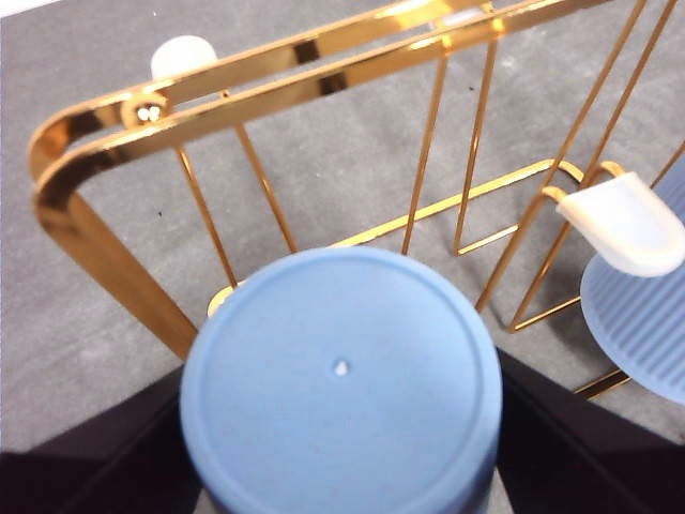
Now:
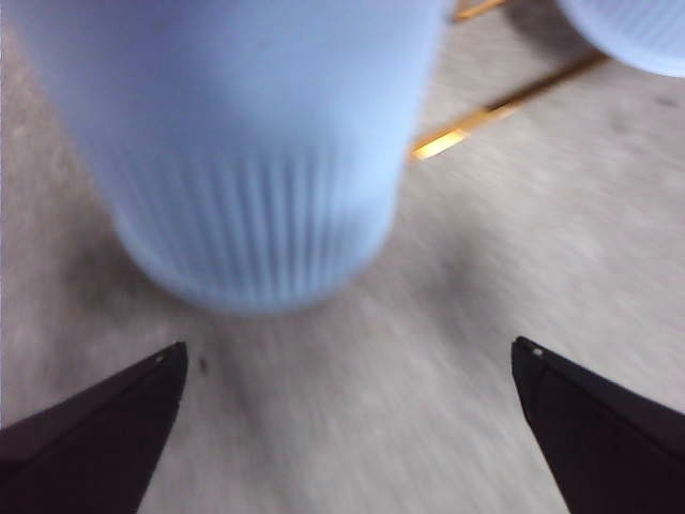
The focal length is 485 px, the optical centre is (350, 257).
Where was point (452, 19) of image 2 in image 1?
[507, 329]
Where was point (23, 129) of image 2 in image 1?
hidden
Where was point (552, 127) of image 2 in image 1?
hidden
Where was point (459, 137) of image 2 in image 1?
hidden
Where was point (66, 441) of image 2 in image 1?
on the gripper
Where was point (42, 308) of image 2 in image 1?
out of view
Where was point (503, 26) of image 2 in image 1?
[551, 337]
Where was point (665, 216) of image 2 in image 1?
out of view
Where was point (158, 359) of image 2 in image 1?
on the gripper
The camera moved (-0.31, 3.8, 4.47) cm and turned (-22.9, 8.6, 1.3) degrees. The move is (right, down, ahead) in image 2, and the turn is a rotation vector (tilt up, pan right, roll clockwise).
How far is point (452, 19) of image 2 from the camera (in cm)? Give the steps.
In image 1: (507, 329)
Lens distortion: small
Without the rotation = (507, 329) rotated by (22.9, -8.6, -1.3) degrees = (431, 130)
Shift in y = 130 − 19 = 111 px
Pixels from centre = 130 − 257 = -127 px
Depth = (focal length × move down − pixels from centre × move ahead) / shift = (485 × 3.8 − (-127) × 4.47) / 111 = (1843 − (-567.69)) / 111 = 2410.69 / 111 = 21.7 cm
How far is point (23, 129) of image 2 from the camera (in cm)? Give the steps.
In image 1: hidden, so can't triangulate
Depth by eye ≈ 19.5 cm
